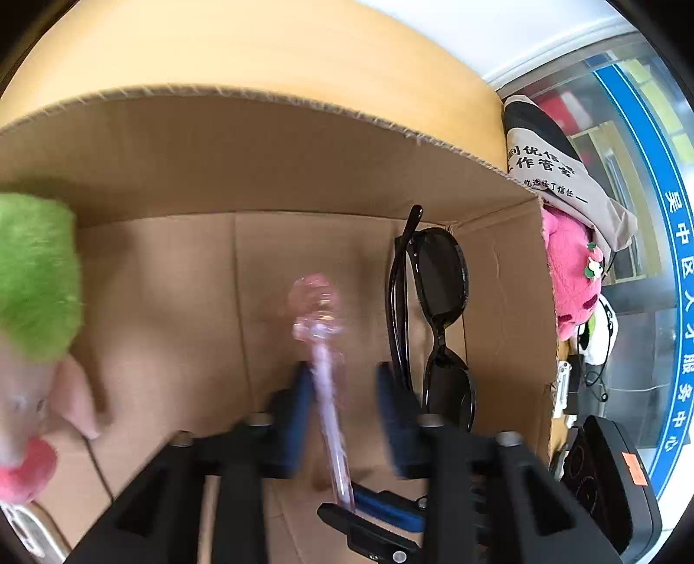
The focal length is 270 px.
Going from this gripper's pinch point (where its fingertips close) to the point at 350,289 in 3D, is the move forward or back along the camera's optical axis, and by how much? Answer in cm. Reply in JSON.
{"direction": "forward", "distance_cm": 2.0}

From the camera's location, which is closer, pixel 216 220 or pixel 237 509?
pixel 237 509

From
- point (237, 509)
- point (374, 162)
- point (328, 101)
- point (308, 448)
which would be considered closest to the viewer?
point (237, 509)

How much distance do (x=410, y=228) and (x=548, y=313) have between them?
11.1 centimetres

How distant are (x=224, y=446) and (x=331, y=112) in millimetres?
107

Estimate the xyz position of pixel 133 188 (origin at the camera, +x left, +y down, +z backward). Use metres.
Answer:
(0.082, -0.044, -0.074)

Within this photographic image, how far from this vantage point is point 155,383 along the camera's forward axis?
94 mm

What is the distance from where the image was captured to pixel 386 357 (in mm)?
159

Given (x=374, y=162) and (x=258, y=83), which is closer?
(x=374, y=162)

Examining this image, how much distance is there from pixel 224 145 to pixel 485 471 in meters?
0.14

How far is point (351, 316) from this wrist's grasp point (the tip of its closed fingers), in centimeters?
3.2

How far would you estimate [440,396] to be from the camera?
0.472 feet

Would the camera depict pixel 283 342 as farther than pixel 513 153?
No

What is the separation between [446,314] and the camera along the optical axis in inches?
5.50

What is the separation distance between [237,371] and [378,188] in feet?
0.38

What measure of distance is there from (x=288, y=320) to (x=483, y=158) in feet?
1.15

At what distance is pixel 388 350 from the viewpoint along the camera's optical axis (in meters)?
0.16

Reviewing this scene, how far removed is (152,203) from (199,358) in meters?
0.07

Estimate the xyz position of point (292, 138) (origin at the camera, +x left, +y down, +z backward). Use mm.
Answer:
(17, -54, -76)

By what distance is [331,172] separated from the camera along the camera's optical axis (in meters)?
0.10

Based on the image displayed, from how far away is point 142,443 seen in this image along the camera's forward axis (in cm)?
8.5

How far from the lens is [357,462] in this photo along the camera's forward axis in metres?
0.14

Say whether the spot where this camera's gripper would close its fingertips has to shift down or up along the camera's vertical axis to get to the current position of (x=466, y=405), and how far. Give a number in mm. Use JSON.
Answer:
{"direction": "down", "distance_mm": 24}

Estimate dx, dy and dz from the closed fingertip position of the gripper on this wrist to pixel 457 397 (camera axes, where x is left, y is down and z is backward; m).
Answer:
(-0.065, 0.021, -0.002)

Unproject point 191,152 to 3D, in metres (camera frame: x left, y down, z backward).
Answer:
(0.051, -0.049, -0.068)

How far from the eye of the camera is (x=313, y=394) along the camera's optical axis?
110 mm

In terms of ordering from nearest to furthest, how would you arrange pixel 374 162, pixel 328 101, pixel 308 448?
pixel 374 162
pixel 308 448
pixel 328 101
